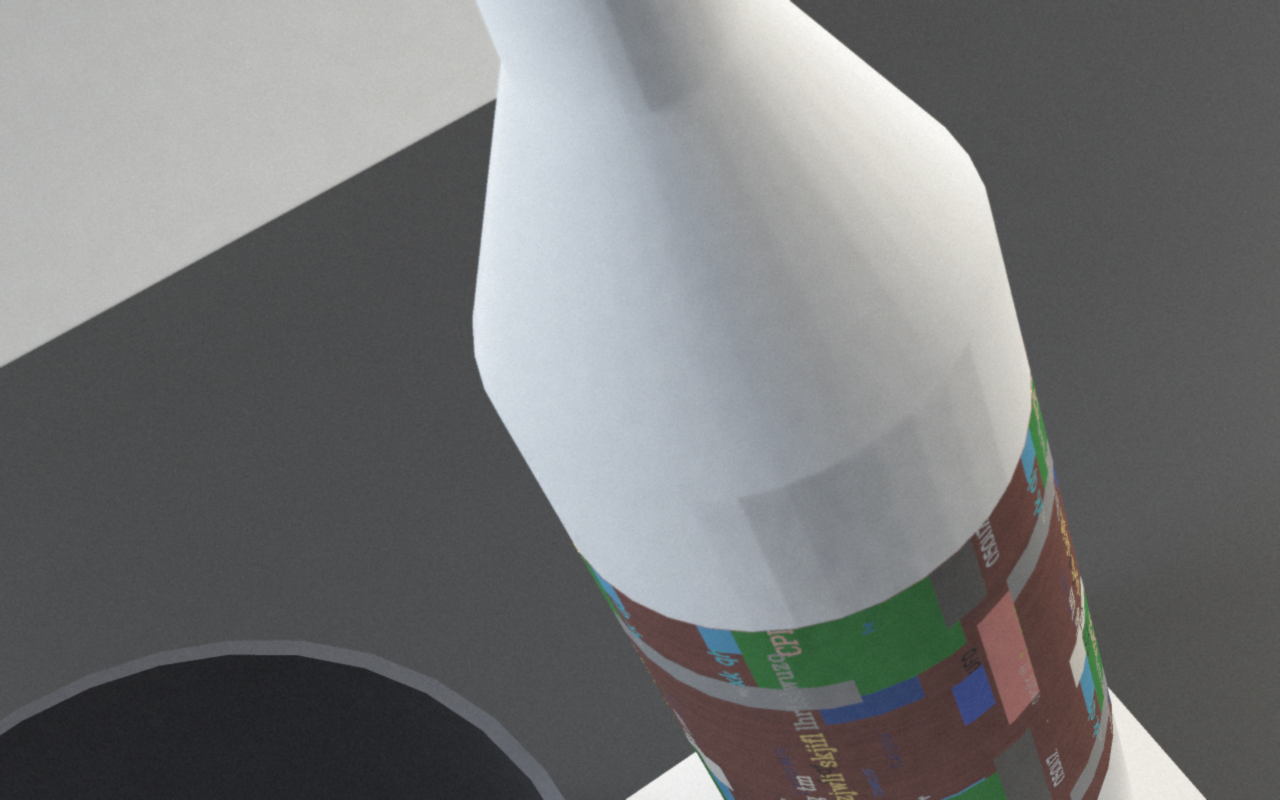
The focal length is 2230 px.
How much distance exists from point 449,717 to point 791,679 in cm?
9.0

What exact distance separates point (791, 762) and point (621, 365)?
3.94 inches

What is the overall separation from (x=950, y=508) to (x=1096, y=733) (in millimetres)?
105

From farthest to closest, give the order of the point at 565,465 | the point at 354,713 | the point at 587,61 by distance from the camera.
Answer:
1. the point at 354,713
2. the point at 565,465
3. the point at 587,61

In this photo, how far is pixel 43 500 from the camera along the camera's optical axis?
1.919 ft

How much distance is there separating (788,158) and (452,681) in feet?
0.878

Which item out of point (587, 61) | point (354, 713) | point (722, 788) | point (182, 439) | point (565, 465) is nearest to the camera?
point (587, 61)

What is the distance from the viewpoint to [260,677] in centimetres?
42.2

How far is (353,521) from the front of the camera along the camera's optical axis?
552 mm

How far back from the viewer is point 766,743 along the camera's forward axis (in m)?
0.356

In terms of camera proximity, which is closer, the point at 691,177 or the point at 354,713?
the point at 691,177

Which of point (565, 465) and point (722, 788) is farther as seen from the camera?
point (722, 788)

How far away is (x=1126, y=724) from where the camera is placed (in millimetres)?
461

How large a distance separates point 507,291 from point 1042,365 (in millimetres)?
251

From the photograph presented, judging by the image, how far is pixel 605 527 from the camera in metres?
0.312

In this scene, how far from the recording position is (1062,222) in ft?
1.782

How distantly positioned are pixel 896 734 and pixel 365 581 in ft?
0.717

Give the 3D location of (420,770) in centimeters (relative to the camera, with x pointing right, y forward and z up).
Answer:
(-4.3, 44.1, -7.3)

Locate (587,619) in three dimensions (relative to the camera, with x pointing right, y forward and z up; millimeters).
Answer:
(-12, 516, -51)

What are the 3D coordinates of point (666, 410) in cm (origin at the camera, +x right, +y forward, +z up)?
(0.3, 28.8, -0.1)

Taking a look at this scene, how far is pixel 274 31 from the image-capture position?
2129 millimetres

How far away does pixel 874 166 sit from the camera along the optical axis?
285 mm
